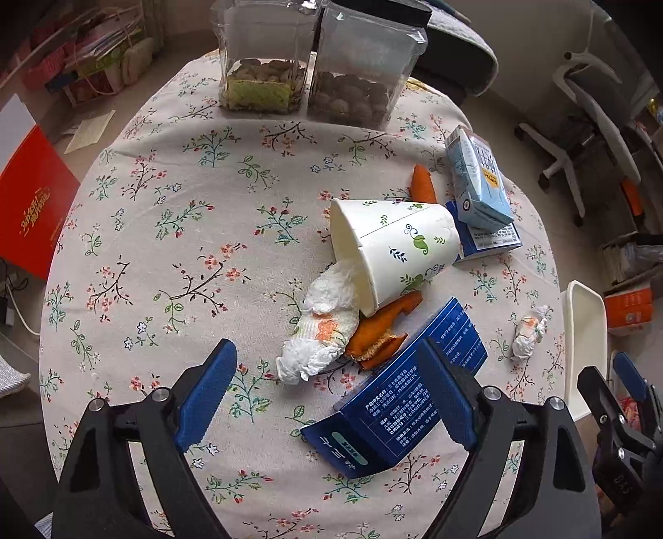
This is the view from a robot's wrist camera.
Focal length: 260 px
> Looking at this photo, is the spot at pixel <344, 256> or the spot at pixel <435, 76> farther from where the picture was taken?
spot at pixel <435, 76>
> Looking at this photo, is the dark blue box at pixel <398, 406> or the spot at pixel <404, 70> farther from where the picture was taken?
spot at pixel <404, 70>
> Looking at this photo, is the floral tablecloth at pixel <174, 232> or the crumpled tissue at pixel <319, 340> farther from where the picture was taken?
floral tablecloth
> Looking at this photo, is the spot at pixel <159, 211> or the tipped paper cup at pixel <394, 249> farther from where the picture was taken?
spot at pixel <159, 211>
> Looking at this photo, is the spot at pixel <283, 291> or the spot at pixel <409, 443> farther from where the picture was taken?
spot at pixel <283, 291>
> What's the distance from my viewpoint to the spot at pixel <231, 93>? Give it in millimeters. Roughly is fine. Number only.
205
